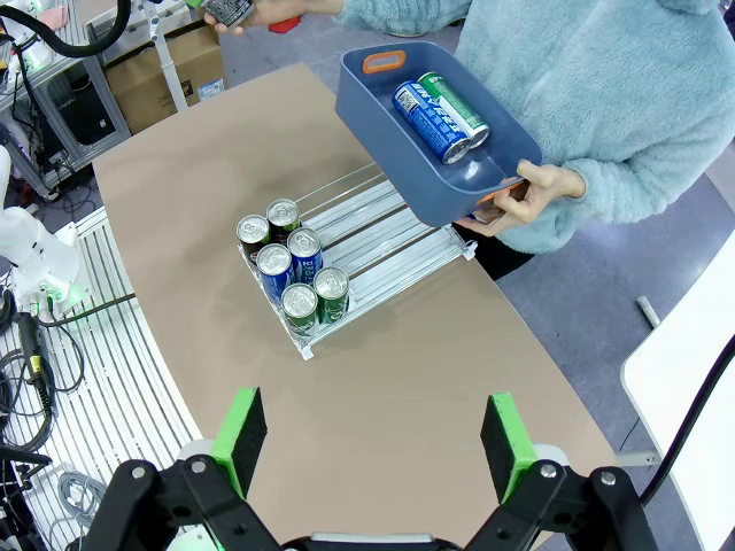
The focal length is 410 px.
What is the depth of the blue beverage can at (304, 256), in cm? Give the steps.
Real size ≈ 4.3 cm
Opposite edges: (293, 259), (320, 252)
Size in pixels = sqrt((320 - 293)^2 + (259 - 252)^2) = 28 px
Depth = focal length * real size / size in pixels = 410 * 4.3 / 28 = 63.0 cm
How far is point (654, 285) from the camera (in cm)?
186.4
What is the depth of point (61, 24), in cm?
124.4
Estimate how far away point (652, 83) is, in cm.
41.5
